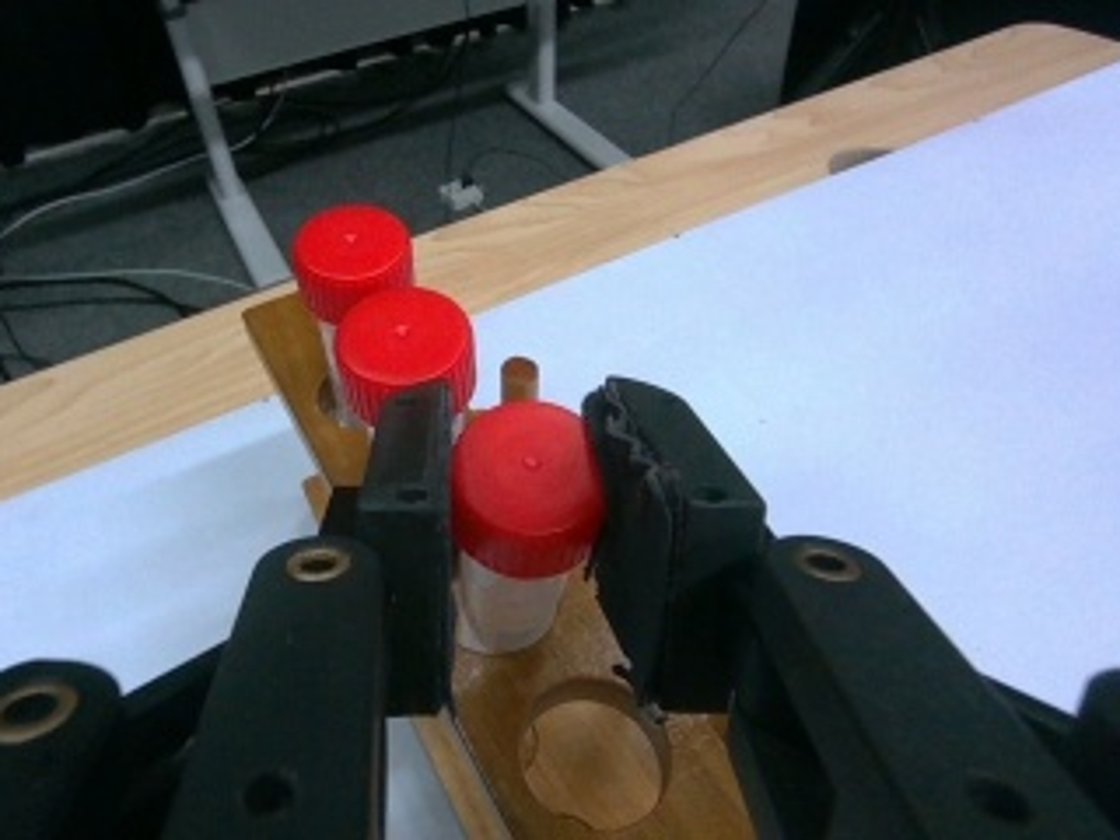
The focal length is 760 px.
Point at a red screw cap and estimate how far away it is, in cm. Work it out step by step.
Pixel: (407, 337)
Edge pixels: (337, 361), (469, 345)
Size in pixels = √((469 - 337)² + (361 - 345)²) = 133 px
True size ≈ 1.7 cm
Distance from the camera = focal length · true size / size in pixels = 760 · 1.7 / 133 = 9.7 cm
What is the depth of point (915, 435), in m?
0.26
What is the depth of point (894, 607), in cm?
6.4
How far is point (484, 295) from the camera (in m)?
0.36
